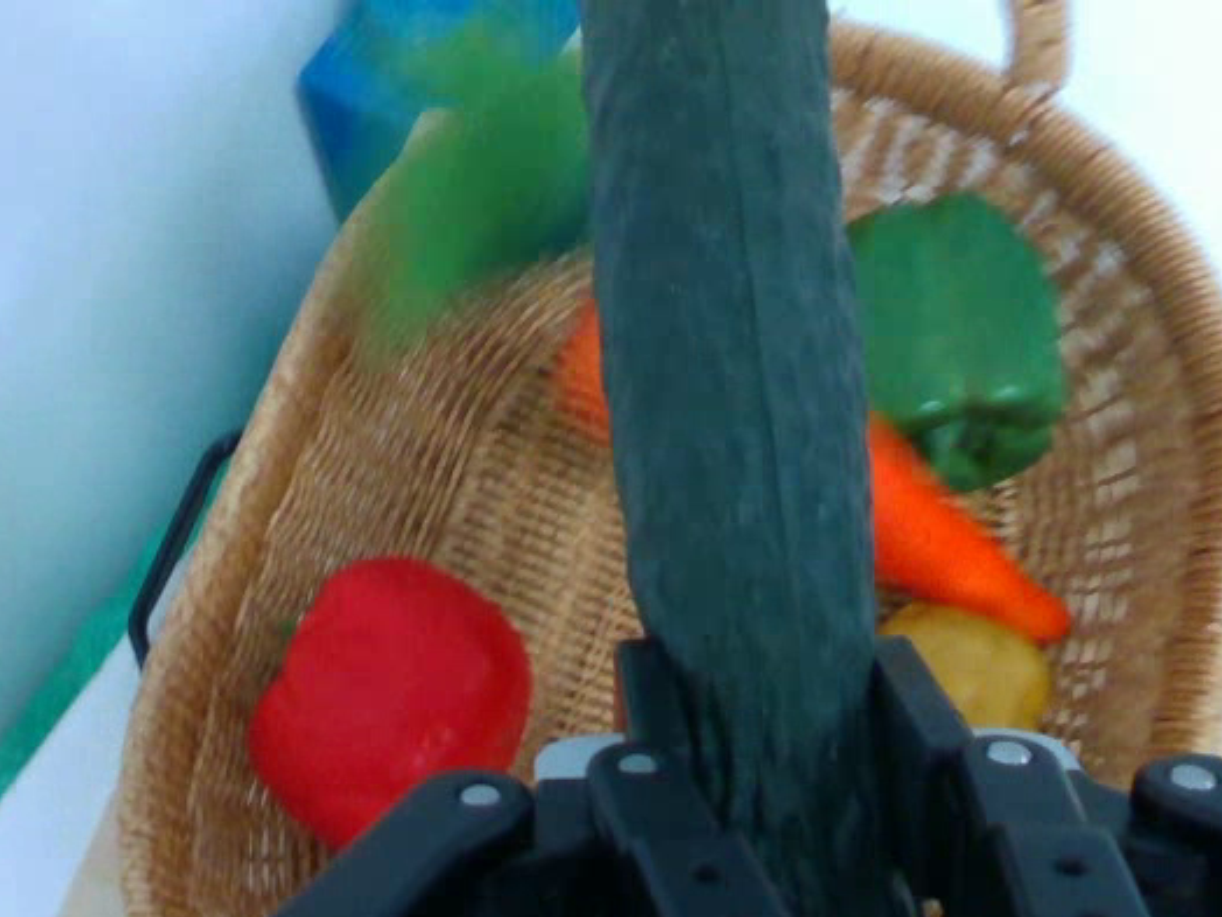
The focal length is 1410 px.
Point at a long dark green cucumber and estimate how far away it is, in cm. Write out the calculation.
Location: (726, 397)
Edges: (615, 477), (866, 454)
Apparent size = √((866 − 615)² + (477 − 454)²) = 252 px
Real size ≈ 3.0 cm
Depth = focal length × real size / apparent size = 1410 × 3.0 / 252 = 16.8 cm
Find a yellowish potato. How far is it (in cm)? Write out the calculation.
Location: (975, 663)
Edges: (925, 602), (1038, 723)
Apparent size = √((1038 − 925)² + (723 − 602)²) = 166 px
Real size ≈ 4.6 cm
Depth = focal length × real size / apparent size = 1410 × 4.6 / 166 = 39.1 cm
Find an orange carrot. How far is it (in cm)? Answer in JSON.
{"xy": [950, 549], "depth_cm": 39.6}
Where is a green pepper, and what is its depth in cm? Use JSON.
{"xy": [959, 325], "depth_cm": 39.8}
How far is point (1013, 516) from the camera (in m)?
0.443
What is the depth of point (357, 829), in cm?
36.5
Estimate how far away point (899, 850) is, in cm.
15.6
